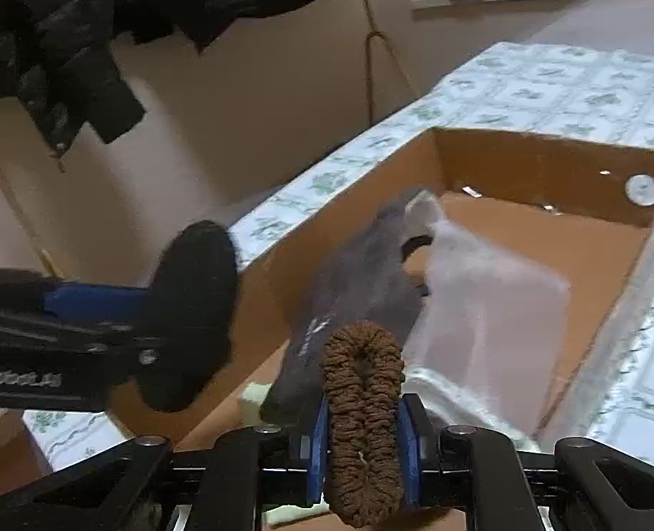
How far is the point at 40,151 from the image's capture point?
115.3 centimetres

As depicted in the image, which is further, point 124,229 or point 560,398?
point 124,229

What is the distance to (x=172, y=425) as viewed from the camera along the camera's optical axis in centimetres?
31.5

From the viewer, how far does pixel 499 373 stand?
9.32 inches

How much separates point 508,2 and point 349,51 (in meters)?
0.539

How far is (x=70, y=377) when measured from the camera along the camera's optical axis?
139mm

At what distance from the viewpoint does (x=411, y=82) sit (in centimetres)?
183.7

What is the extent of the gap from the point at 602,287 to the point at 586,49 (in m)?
0.549

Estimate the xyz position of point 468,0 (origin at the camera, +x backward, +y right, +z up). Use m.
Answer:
(-1.504, 0.439, 0.849)

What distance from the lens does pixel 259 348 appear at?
35.5cm

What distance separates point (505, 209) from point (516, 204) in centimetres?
1.1

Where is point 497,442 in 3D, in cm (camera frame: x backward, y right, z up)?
(-8.7, 3.0, -3.1)

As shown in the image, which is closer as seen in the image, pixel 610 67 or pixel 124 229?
pixel 610 67

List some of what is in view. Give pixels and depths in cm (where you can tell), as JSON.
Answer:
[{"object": "brown scrunchie", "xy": [361, 413], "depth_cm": 11.1}, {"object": "box", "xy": [644, 270], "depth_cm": 24.4}, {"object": "clear plastic bag", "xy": [487, 298]}, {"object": "dark grey cloth", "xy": [358, 284], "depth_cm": 30.5}]

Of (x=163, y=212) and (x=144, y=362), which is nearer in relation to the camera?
(x=144, y=362)

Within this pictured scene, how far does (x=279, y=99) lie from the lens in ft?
5.120

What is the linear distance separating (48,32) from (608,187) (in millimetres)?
873

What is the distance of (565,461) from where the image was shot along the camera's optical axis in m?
0.076
